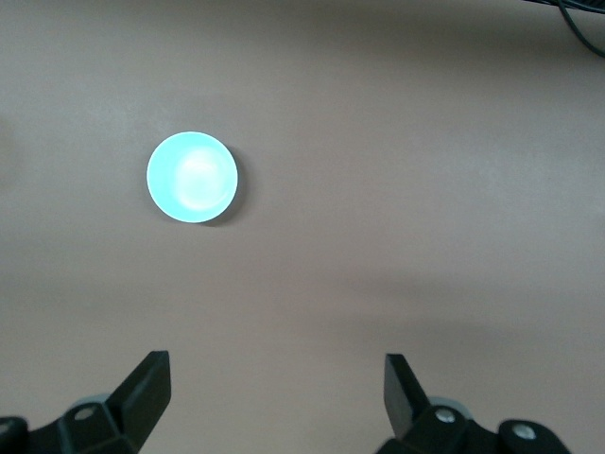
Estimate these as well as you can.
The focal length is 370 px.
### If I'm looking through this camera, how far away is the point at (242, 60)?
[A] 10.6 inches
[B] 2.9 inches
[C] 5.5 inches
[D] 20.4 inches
[D] 20.4 inches

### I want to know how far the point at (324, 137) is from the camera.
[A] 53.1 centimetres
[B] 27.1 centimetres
[A] 53.1 centimetres

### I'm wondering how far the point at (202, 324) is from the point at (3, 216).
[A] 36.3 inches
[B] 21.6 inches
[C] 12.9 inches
[C] 12.9 inches

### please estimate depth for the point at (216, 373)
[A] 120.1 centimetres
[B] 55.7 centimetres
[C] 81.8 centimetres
[B] 55.7 centimetres

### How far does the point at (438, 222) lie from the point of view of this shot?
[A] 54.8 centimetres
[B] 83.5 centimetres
[A] 54.8 centimetres

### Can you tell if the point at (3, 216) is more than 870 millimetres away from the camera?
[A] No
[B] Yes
[A] No

